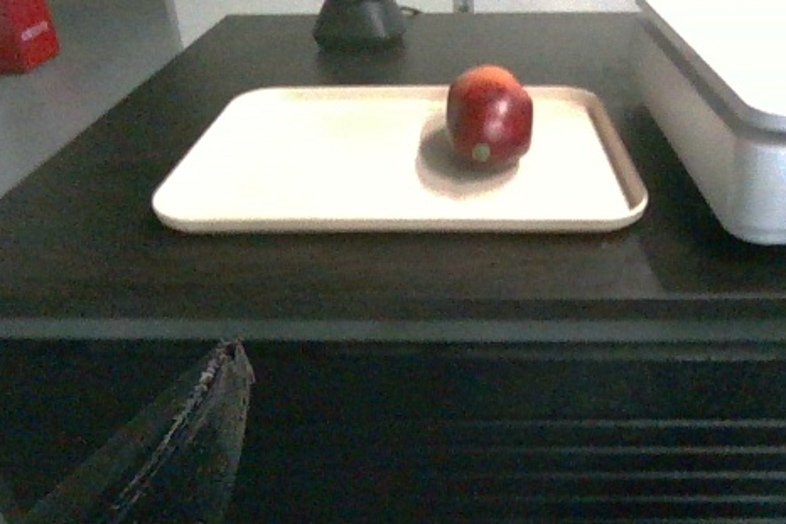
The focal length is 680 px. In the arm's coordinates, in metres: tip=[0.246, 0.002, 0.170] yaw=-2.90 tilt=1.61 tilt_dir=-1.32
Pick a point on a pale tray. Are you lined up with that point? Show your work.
Pale tray: pixel (296, 159)
Going straight down, the gripper lands: below the image
Gap right in the image ~ -0.128 m
Gap up in the image ~ 0.367 m
Image right, in the arm's axes = (cos(yaw), sin(yaw)) = (cos(-2.90), sin(-2.90)) = (-0.971, -0.239)
Image up, in the arm's axes = (-sin(yaw), cos(yaw)) = (0.239, -0.971)
Move = gap right * image right + gap up * image up = -0.128 * (-0.971, -0.239) + 0.367 * (0.239, -0.971) = (0.212, -0.326) m
Goal = tip + move = (0.246, 0.002) + (0.212, -0.326) = (0.458, -0.324) m
Distance to move = sqrt(0.212**2 + (-0.326)**2) = 0.389 m
Lined up (within 0.02 m)? 0.389 >= 0.02, so no
